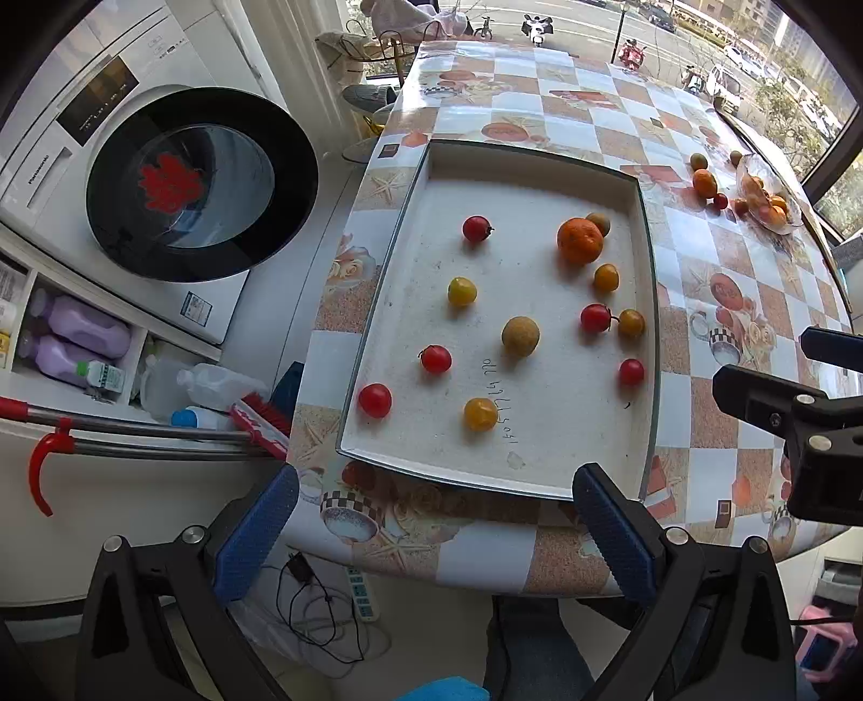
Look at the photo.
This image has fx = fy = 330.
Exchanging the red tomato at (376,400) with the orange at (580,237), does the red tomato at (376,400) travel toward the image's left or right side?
right
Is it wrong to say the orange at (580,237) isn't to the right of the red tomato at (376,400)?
yes
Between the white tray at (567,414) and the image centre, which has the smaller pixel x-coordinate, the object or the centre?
the centre
